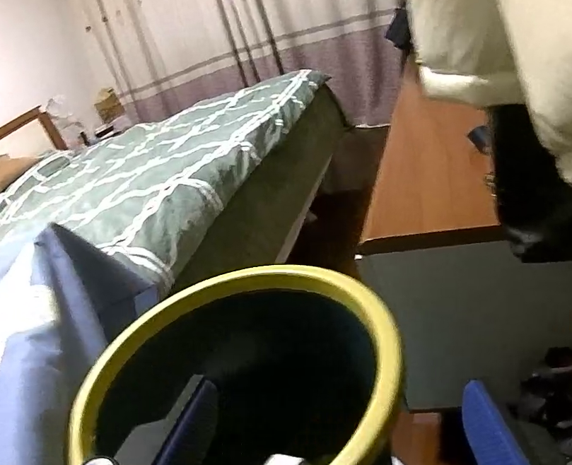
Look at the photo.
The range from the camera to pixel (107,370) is 31cm.
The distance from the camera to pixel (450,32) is 24cm.
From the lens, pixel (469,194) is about 60cm away.
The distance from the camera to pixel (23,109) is 272cm.
